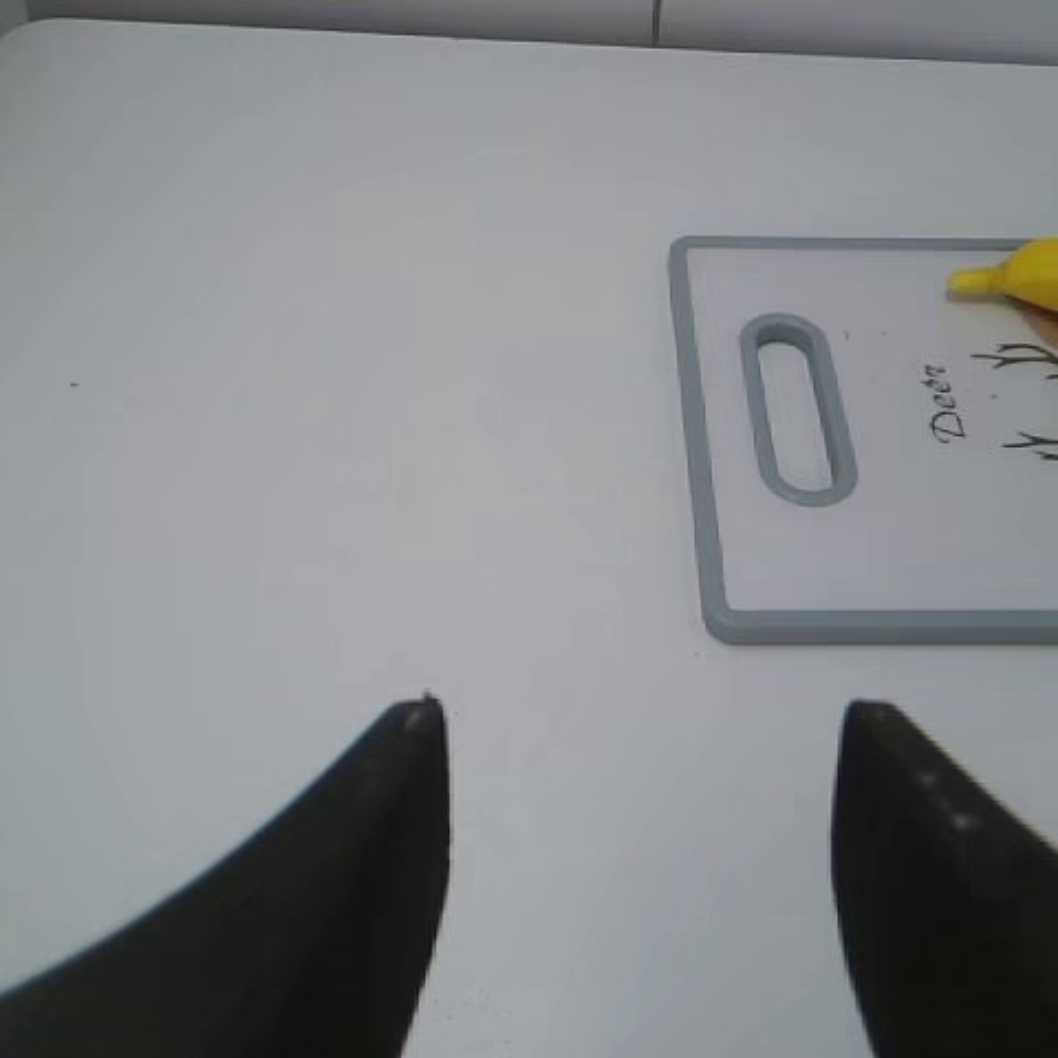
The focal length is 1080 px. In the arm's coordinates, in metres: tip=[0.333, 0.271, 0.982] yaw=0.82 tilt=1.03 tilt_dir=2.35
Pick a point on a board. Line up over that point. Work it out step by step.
Board: at (882, 563)
Spot straight below the gripper: below the picture
Gap right in the picture ≈ 0.112 m
Gap up in the picture ≈ 0.188 m
Picture right, in the arm's axes = (cos(yaw), sin(yaw)) = (cos(0.82), sin(0.82)) = (0.682, 0.731)
Picture up, in the arm's axes = (-sin(yaw), cos(yaw)) = (-0.731, 0.682)
Move = gap right · picture right + gap up · picture up = 0.112 · (0.682, 0.731) + 0.188 · (-0.731, 0.682) = (-0.061, 0.210) m
Goal = tip + move = (0.333, 0.271) + (-0.061, 0.210) = (0.272, 0.481) m
Distance to move = √((-0.061)² + 0.210²) = 0.219 m
Lined up already (within 0.02 m)? 0.219 ≥ 0.02, so no
